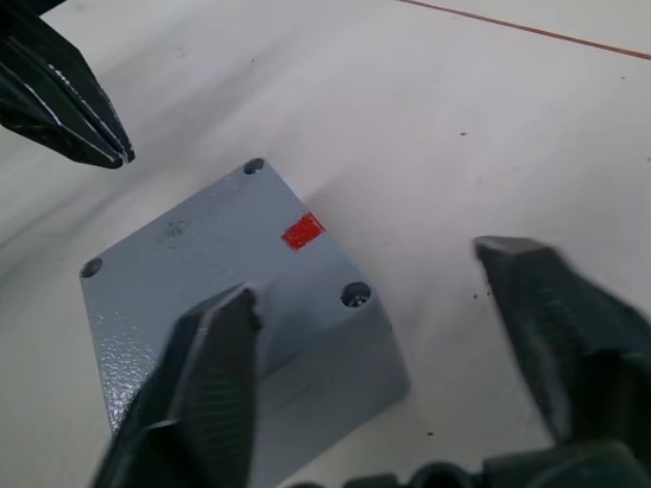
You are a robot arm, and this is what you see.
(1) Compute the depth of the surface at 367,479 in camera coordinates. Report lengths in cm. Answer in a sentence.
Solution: In this image, the depth of the surface at 367,479 is roughly 6.4 cm.
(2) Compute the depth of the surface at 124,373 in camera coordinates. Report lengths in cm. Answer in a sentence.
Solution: In this image, the depth of the surface at 124,373 is roughly 11.2 cm.
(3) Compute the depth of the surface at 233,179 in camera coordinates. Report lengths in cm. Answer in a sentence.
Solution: In this image, the depth of the surface at 233,179 is roughly 14.7 cm.
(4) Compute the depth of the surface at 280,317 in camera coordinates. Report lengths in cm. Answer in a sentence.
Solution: In this image, the depth of the surface at 280,317 is roughly 11.0 cm.
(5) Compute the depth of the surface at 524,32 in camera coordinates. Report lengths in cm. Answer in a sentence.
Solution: In this image, the depth of the surface at 524,32 is roughly 25.0 cm.
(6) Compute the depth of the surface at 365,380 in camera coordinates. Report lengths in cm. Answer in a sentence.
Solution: In this image, the depth of the surface at 365,380 is roughly 12.5 cm.
